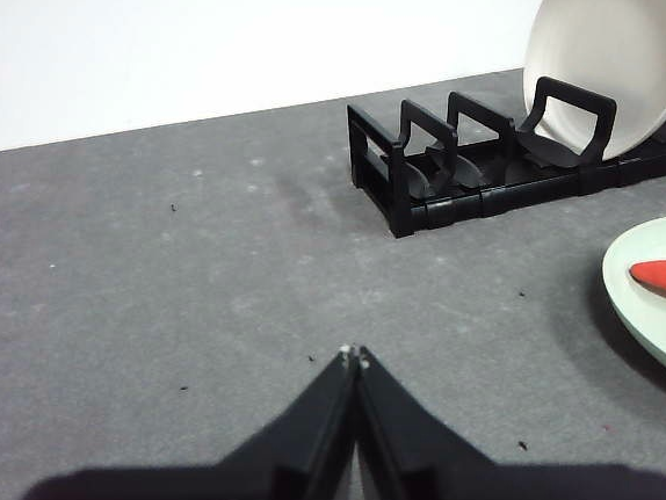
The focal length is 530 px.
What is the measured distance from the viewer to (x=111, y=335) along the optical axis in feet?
1.13

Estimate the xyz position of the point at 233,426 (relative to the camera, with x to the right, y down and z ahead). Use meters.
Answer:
(-0.051, 0.091, 0.273)

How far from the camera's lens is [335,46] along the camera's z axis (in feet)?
2.48

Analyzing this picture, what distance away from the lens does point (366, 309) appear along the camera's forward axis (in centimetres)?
34.7

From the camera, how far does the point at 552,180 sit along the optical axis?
44.9 centimetres

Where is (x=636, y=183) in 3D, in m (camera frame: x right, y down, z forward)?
(0.273, -0.060, 0.468)

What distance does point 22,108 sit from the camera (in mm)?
679

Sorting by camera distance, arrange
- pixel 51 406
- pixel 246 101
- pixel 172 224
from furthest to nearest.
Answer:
pixel 246 101
pixel 172 224
pixel 51 406

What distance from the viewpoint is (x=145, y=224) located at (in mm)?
476

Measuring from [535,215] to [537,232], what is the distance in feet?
0.09

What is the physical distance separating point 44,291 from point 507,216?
1.197 feet

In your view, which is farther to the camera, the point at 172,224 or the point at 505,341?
the point at 172,224

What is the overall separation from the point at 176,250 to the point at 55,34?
394mm

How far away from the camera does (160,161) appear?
0.61 m

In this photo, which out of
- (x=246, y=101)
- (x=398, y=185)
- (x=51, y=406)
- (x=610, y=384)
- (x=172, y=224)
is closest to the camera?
(x=610, y=384)

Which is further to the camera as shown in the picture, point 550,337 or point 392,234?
point 392,234

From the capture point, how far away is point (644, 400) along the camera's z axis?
262 millimetres

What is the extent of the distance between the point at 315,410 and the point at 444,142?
35.6 cm

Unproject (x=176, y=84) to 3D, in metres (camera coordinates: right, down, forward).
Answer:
(-0.207, -0.221, 0.718)

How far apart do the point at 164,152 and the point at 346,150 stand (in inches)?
8.57

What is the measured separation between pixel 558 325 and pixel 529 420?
0.262ft

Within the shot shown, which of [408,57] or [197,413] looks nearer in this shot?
[197,413]

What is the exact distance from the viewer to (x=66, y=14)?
643mm
